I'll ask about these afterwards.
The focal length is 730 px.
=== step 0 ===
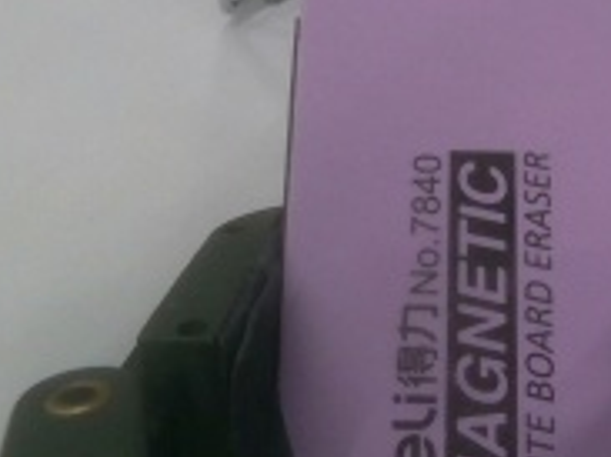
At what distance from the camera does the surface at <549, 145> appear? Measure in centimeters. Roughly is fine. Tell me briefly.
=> Roughly 8 cm.
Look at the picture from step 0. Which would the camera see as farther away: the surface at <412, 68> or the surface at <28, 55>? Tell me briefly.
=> The surface at <28, 55> is the farther one.
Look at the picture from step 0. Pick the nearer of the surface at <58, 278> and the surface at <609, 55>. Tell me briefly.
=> The surface at <609, 55>, I think.
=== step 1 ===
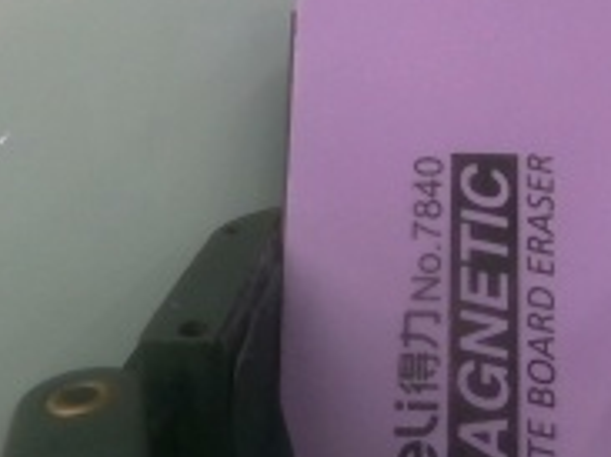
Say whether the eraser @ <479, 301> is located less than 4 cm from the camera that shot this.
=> no
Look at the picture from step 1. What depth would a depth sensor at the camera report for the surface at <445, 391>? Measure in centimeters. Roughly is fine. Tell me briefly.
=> I'd estimate 8 cm.
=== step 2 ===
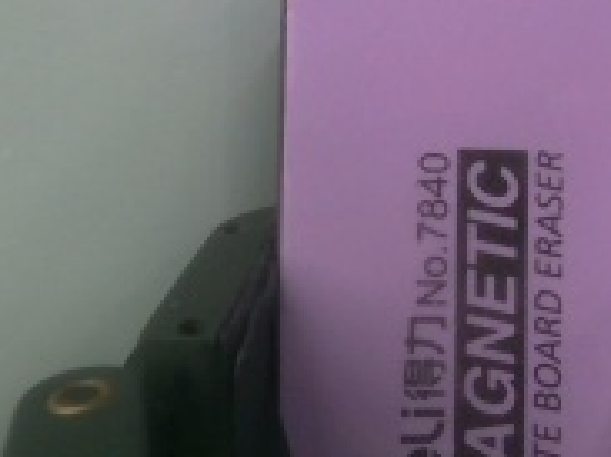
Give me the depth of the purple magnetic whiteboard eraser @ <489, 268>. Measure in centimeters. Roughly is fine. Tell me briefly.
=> 8 cm.
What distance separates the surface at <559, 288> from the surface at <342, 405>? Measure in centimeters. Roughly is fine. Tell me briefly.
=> Somewhere around 3 cm.
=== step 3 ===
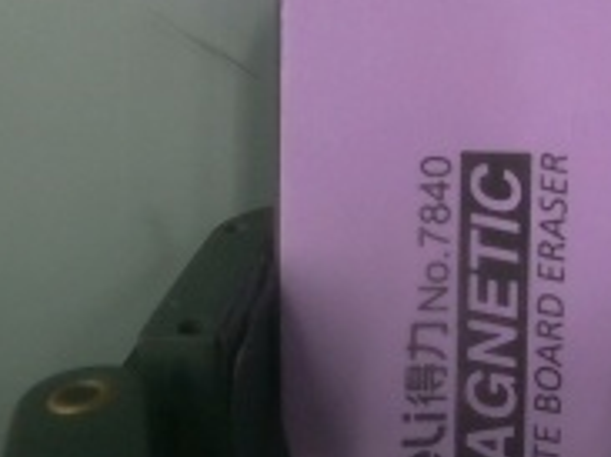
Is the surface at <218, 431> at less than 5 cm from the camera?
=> no
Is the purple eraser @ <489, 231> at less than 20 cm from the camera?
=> yes
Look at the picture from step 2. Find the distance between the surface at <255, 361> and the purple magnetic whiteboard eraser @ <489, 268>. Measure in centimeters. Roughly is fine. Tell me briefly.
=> Roughly 3 cm.
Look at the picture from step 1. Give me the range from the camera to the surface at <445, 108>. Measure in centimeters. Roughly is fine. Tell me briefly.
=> That's 8 cm.
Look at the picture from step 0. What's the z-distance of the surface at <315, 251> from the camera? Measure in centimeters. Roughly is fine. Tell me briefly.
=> 8 cm or so.
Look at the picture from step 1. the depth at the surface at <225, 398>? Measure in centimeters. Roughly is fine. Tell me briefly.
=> Looks like 7 cm.
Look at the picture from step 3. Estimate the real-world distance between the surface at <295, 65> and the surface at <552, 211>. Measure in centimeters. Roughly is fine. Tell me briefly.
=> Approximately 3 cm.
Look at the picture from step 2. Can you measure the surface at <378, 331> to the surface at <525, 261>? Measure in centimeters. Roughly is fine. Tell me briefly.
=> Looks like 2 cm.
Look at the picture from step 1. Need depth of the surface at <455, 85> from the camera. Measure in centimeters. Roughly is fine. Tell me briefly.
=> 8 cm.
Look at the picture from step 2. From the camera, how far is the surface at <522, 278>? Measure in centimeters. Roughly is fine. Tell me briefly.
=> The camera is 8 cm from the surface at <522, 278>.
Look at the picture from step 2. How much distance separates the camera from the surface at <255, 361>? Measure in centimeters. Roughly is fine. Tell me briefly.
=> Approximately 7 cm.
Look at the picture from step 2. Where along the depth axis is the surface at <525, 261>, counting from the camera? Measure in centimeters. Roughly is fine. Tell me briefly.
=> I'd estimate 8 cm.
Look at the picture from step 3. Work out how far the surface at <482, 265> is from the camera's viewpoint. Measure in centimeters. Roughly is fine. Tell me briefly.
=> Estimated at 8 cm.
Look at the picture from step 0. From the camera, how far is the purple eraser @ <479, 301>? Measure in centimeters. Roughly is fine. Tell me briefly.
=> Depth: 8 cm.
